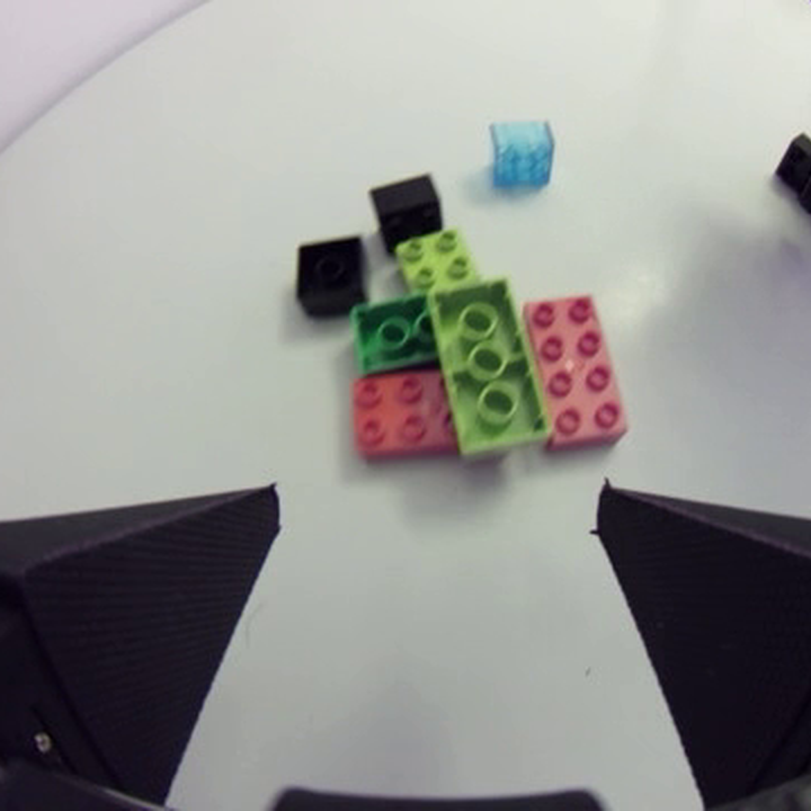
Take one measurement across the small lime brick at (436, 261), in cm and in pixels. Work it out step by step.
True span ≈ 3.0 cm
Opposite edges: (402, 272), (466, 252)
Span in the image = sqrt((466 - 402)^2 + (272 - 252)^2) = 67 px
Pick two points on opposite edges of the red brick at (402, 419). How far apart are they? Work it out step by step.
True span ≈ 3.3 cm
Opposite edges: (396, 374), (407, 457)
Span in the image = sqrt((407 - 396)^2 + (457 - 374)^2) = 84 px
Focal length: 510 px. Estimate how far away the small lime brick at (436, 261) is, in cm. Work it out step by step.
Distance from the camera = focal length * true span / span in the image = 510 * 3.0 / 67 = 22.8 cm
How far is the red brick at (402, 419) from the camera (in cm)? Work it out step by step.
Distance from the camera = focal length * true span / span in the image = 510 * 3.3 / 84 = 20.0 cm
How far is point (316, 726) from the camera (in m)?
0.168
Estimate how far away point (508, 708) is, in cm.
16.7
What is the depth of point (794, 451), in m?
0.195
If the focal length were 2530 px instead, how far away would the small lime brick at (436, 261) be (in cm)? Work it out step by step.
Distance from the camera = focal length * true span / span in the image = 2530 * 3.0 / 67 = 113.3 cm
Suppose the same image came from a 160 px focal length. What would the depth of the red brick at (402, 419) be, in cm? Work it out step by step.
Distance from the camera = focal length * true span / span in the image = 160 * 3.3 / 84 = 6.3 cm
